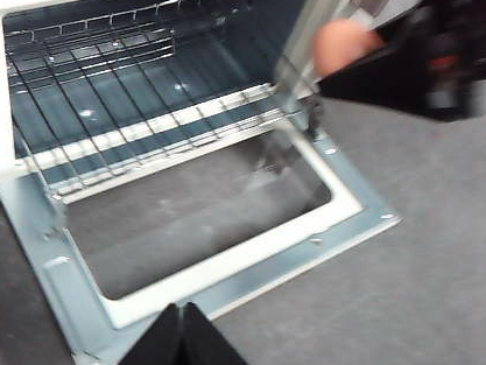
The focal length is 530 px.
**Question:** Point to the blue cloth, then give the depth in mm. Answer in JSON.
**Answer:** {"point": null, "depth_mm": null}

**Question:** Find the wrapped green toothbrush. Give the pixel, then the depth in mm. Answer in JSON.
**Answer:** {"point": null, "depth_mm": null}

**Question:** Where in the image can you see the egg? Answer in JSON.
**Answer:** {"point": [345, 43]}

